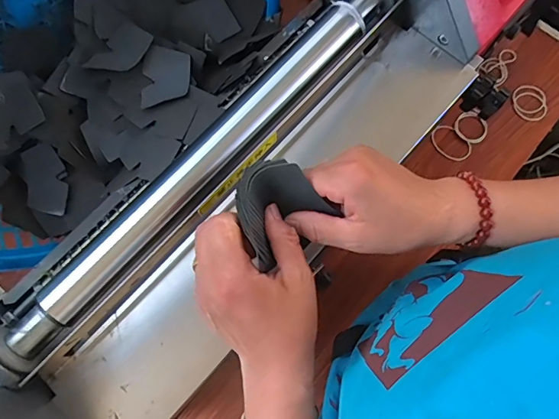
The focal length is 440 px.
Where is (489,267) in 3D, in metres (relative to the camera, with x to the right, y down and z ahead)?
(0.138, 0.038, 0.286)

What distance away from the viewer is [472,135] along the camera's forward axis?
63.0 centimetres

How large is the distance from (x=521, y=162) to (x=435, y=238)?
0.436m

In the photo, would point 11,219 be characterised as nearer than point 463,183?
No

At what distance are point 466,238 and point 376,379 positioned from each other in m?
0.123

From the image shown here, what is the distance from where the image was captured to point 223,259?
0.279 metres

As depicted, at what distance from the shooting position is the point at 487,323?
0.217 meters

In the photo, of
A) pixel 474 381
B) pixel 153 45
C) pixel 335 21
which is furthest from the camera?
pixel 153 45

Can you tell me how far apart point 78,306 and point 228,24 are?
1.253 ft

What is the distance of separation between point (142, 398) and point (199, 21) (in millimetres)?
440

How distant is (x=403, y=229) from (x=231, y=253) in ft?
0.388

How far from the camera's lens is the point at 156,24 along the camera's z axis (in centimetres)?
54.5

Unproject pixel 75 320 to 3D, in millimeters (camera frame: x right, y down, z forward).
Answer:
(-171, 93, 366)

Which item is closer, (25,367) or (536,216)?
(536,216)

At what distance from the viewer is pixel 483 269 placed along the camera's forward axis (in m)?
0.290

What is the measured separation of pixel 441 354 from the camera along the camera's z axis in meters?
0.226

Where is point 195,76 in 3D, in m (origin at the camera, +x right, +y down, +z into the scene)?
(-0.100, -0.158, 0.518)

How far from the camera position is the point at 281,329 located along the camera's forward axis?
28.8cm

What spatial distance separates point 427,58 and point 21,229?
0.503m

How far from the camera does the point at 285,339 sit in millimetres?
288

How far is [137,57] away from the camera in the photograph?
0.497m

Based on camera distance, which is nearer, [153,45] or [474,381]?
[474,381]

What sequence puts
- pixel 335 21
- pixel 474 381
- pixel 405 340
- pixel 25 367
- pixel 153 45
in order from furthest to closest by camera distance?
pixel 153 45
pixel 335 21
pixel 25 367
pixel 405 340
pixel 474 381
